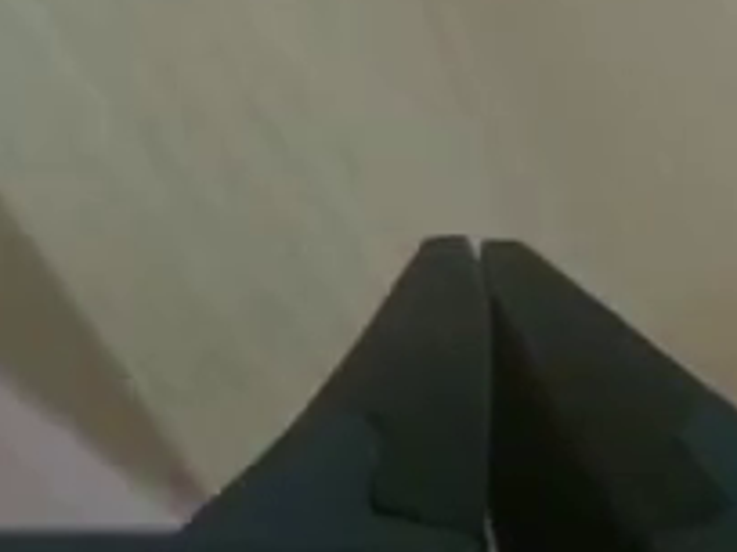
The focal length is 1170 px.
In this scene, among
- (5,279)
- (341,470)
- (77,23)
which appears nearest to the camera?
(341,470)

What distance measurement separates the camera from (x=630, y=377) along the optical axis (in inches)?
3.14

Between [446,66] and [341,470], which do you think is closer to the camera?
[341,470]

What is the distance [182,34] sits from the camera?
151 mm

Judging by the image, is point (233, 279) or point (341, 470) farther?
point (233, 279)

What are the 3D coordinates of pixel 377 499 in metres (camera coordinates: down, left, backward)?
(0.012, 0.000, -0.064)

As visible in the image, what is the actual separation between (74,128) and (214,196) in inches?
0.79

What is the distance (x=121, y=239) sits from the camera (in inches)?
5.83

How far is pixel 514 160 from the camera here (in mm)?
166

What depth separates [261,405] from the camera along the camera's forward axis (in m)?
0.154

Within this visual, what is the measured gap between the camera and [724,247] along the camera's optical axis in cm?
17.7

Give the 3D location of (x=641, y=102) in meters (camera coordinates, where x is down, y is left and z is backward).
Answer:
(-0.026, -0.041, -0.173)

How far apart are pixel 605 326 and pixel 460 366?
1.3 centimetres

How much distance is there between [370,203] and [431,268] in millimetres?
59

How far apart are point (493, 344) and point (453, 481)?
2.4cm

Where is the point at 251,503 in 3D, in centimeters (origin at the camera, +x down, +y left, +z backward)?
(1.2, 0.6, -6.4)

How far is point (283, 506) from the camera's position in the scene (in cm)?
6.3

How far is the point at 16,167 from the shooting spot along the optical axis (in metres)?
0.144

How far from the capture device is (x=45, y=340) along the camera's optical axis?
286mm

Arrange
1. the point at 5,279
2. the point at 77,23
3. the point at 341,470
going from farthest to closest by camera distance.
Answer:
the point at 5,279 > the point at 77,23 > the point at 341,470

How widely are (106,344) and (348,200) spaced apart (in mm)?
37

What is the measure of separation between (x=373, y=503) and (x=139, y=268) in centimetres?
9.1
